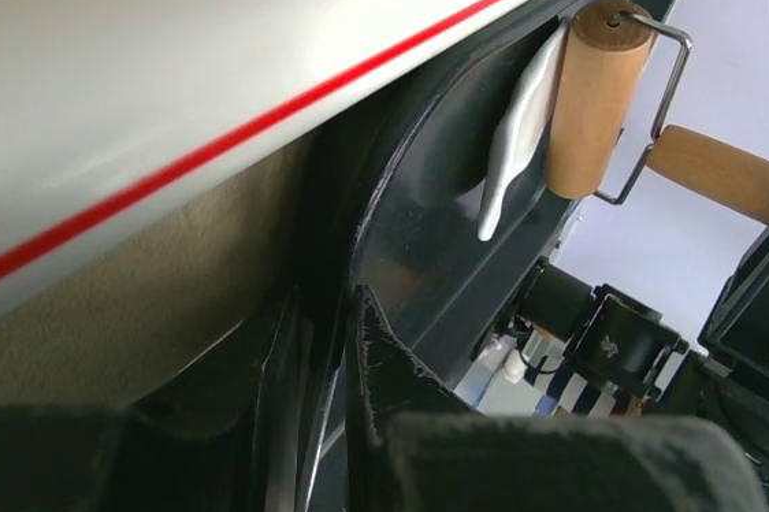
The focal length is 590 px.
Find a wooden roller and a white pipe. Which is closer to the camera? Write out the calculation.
Wooden roller: at (606, 44), depth: about 21.5 cm
White pipe: at (3, 123), depth: about 4.8 cm
Depths: 4.8 < 21.5
Closer: white pipe
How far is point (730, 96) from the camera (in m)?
0.68
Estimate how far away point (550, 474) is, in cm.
3.1
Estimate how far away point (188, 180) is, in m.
0.06
